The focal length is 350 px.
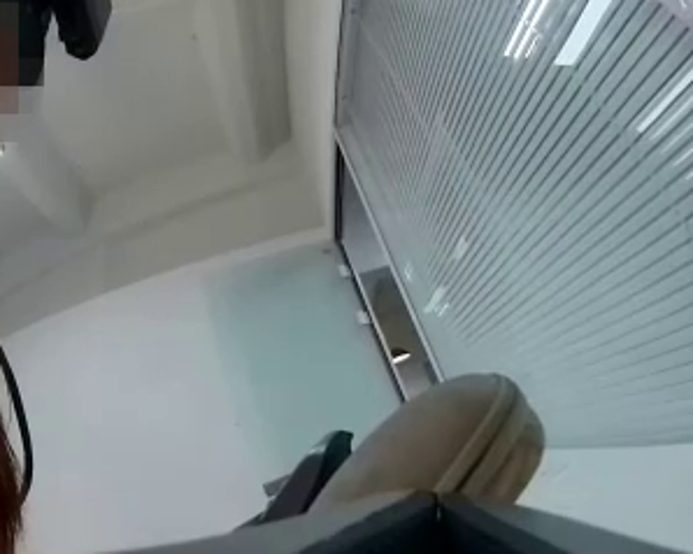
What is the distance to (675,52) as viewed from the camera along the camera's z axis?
240 millimetres

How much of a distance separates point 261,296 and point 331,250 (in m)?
0.595

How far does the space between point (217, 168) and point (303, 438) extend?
8.111 ft

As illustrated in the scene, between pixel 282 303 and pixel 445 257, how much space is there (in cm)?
166.3

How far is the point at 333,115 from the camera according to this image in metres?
1.617

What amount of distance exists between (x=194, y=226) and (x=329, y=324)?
60.70 inches

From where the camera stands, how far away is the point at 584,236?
44.6 centimetres

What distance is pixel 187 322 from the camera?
7.852 feet

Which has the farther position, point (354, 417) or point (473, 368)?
point (354, 417)

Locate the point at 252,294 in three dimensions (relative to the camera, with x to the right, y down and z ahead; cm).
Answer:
(-65.2, 11.4, 247.4)

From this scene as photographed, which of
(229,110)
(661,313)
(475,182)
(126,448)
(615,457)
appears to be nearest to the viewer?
(661,313)

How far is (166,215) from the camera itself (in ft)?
10.001

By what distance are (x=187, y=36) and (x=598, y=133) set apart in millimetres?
2756

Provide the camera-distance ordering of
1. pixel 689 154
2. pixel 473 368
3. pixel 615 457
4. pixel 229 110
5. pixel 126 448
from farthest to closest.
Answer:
pixel 229 110, pixel 126 448, pixel 473 368, pixel 615 457, pixel 689 154

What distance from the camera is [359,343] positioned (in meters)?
2.307

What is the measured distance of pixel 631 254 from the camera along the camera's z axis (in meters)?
0.366

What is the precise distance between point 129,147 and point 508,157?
3.232 metres

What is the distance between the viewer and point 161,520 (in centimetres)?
184.7

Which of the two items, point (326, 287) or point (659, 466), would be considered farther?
point (326, 287)

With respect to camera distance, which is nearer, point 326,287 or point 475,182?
point 475,182

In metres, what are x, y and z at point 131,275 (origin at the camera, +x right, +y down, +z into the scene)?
(-1.753, -0.037, 2.795)

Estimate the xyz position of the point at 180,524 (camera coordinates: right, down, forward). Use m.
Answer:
(-1.094, 1.444, 1.834)

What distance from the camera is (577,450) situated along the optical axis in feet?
1.722
